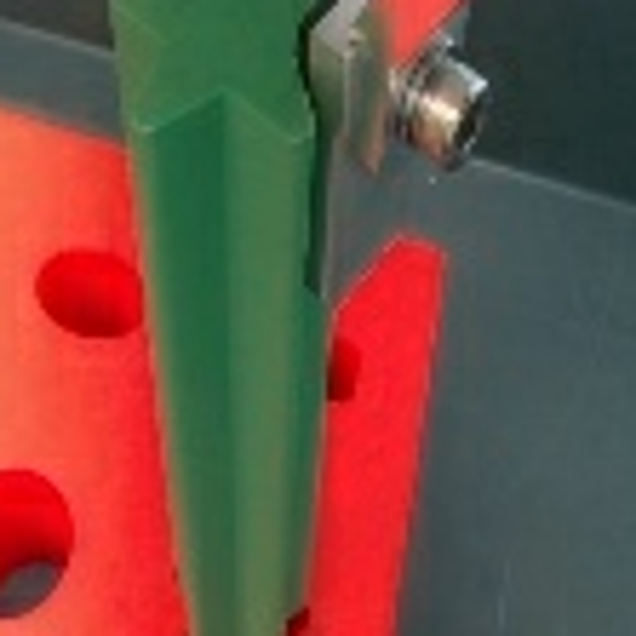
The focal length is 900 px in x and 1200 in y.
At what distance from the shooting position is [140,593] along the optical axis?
242mm

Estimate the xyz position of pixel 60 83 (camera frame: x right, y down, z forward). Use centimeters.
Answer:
(-11.5, -7.9, 39.3)

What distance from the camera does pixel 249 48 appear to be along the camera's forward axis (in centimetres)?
12.5

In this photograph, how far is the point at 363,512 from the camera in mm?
263

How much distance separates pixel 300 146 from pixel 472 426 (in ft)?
0.766

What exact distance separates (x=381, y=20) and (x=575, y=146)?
11.31 inches

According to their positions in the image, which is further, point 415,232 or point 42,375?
point 415,232

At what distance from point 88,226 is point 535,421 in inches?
6.81

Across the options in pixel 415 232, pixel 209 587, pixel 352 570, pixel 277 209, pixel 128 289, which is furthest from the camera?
pixel 415 232

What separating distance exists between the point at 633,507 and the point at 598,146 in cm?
11.8

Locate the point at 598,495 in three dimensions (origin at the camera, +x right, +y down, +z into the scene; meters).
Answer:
(0.101, 0.048, 0.332)

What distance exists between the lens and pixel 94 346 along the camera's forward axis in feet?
0.904

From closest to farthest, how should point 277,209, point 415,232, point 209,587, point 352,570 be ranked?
point 277,209, point 209,587, point 352,570, point 415,232

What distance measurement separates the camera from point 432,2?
11.7 centimetres

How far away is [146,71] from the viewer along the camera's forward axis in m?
0.125

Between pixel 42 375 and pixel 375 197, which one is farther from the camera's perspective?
pixel 42 375

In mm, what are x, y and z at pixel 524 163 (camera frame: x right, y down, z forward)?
(88, -50, 397)

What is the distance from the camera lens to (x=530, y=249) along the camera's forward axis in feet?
1.248

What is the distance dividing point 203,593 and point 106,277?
0.424 ft

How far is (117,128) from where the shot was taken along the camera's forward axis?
1.263 ft

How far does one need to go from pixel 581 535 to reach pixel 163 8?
9.64 inches

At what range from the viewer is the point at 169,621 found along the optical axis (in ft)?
0.786

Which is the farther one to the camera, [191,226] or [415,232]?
[415,232]
